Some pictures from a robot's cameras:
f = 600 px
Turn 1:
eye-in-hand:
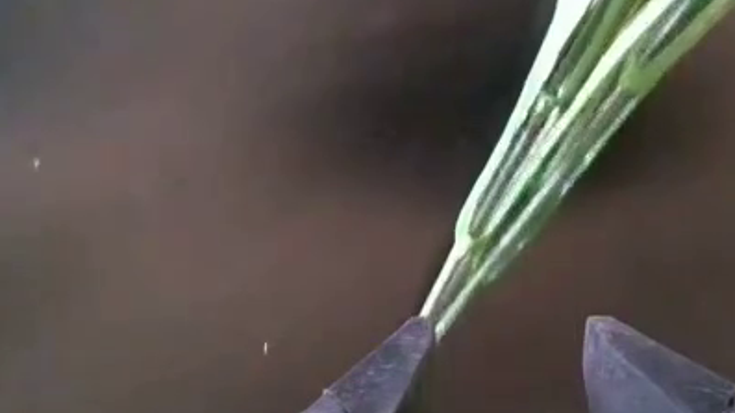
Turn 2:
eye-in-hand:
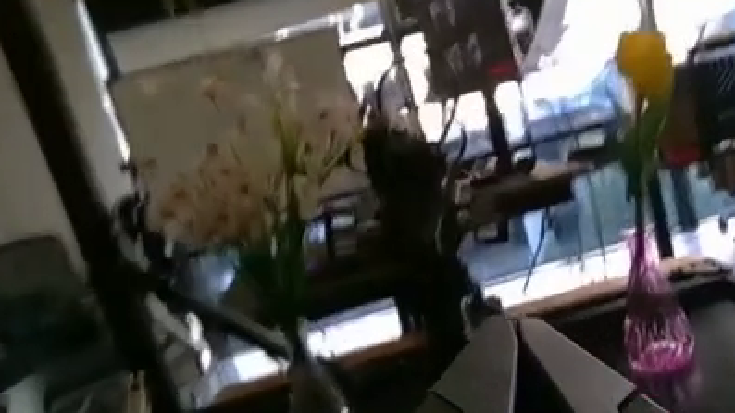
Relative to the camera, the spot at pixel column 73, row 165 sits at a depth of seven hundred thirty-five millimetres.
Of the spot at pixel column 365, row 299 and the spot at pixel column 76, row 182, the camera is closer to the spot at pixel column 76, row 182.
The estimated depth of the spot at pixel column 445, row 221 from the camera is five hundred eighty-seven millimetres.
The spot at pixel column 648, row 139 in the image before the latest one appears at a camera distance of one hundred twenty-four millimetres.
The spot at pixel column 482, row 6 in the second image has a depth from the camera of one thousand one hundred seventy-one millimetres.
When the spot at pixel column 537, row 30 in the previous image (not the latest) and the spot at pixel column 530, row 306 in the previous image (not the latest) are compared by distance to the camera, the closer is the spot at pixel column 537, row 30 in the previous image (not the latest).
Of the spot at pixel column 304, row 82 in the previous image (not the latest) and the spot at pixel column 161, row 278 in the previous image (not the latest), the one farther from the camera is the spot at pixel column 161, row 278 in the previous image (not the latest).
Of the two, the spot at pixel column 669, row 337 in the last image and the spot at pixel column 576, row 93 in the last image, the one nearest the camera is the spot at pixel column 669, row 337 in the last image.
